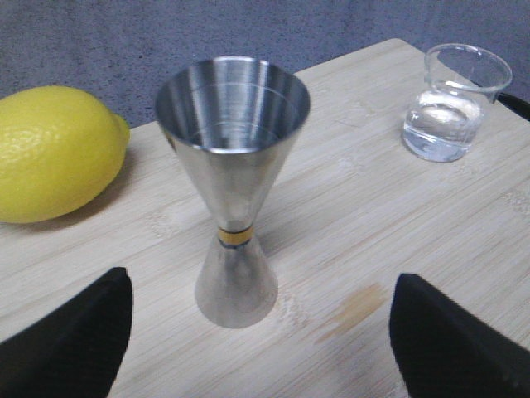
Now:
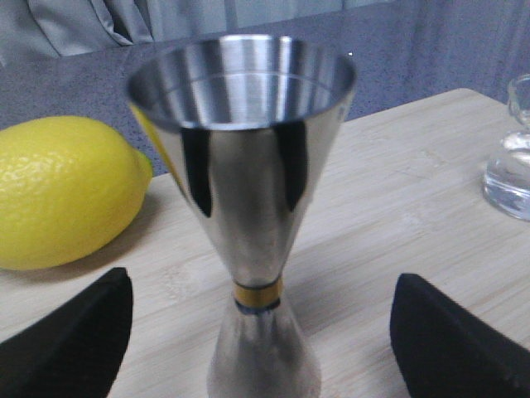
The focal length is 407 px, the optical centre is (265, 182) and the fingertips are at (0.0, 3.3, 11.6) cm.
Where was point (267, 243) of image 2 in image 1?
[244, 206]
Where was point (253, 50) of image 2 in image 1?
[239, 68]
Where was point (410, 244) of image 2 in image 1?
[343, 183]
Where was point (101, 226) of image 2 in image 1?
[94, 184]
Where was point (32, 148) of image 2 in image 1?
[32, 122]
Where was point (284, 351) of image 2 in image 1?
[253, 271]
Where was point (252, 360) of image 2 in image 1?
[231, 278]
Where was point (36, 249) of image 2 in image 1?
[42, 206]
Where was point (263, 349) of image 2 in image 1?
[239, 270]
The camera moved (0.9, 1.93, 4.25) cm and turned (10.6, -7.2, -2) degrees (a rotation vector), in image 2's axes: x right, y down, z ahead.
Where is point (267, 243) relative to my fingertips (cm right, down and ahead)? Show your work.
Match in image 1: (244, 206)
Lens distortion: small
Corrected for the turn = (244, 206) rotated by (-10.6, 7.2, 2) degrees = (293, 284)
Disparity in y = 284 - 243 = 41 px
Pixels from centre = 284 - 182 = 102 px
Depth = (focal length * move down - pixels from centre * move ahead) / disparity = (407 * 1.93 - 102 * 4.25) / 41 = (785.51 - 433.5) / 41 = 352.01 / 41 = 8.6 cm
Right of the camera = (x - centre x) * depth / focal length = (267 - 265) * 8.6 / 407 = 0.0 cm
Down from the camera = (y - centre y) * depth / focal length = (243 - 182) * 8.6 / 407 = 1.3 cm
Offset = (right, down, depth) - fingertips = (0.0, 1.3, 8.6) - (0.0, 3.3, 11.6) = (0.0, -2.0, -3.0) cm
Between the fingers? no
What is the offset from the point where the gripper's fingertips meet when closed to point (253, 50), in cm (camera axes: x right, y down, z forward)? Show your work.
Match in image 1: (239, 68)
Lens distortion: small
Corrected for the turn = (239, 68) rotated by (-10.6, 7.2, 2) degrees = (293, 146)
Disparity in y = 146 - 50 = 96 px
Pixels from centre = 146 - 182 = -36 px
Depth = (focal length * move down - pixels from centre * move ahead) / disparity = (407 * 1.93 - (-36) * 4.25) / 96 = (785.51 - (-153)) / 96 = 938.51 / 96 = 9.8 cm
Right of the camera = (x - centre x) * depth / focal length = (253 - 265) * 9.8 / 407 = -0.3 cm
Down from the camera = (y - centre y) * depth / focal length = (50 - 182) * 9.8 / 407 = -3.2 cm
Offset = (right, down, depth) - fingertips = (-0.3, -3.2, 9.8) - (0.0, 3.3, 11.6) = (-0.3, -6.5, -1.8) cm
Between the fingers? no
